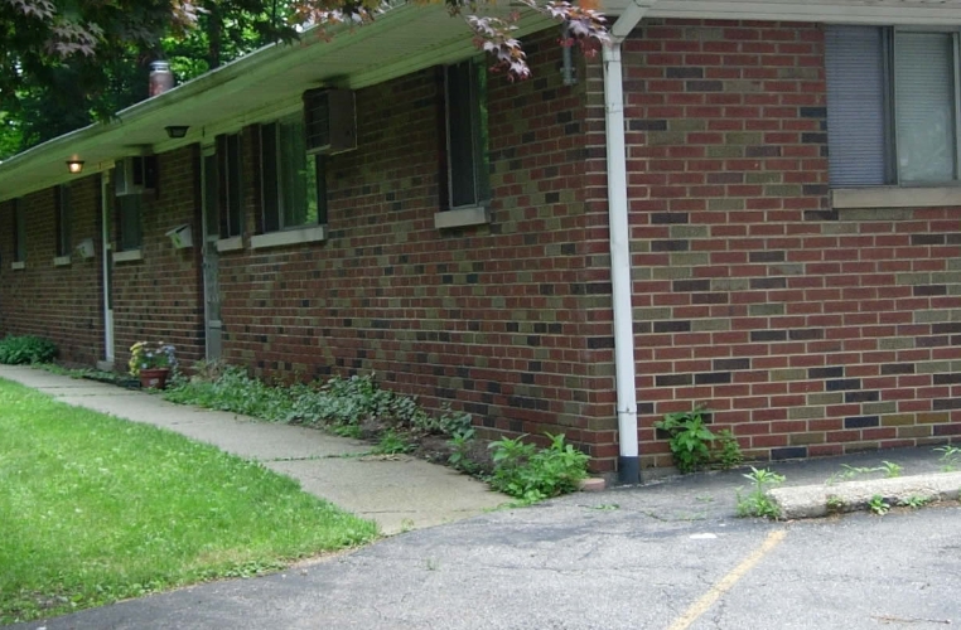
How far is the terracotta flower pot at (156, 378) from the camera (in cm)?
1546.1
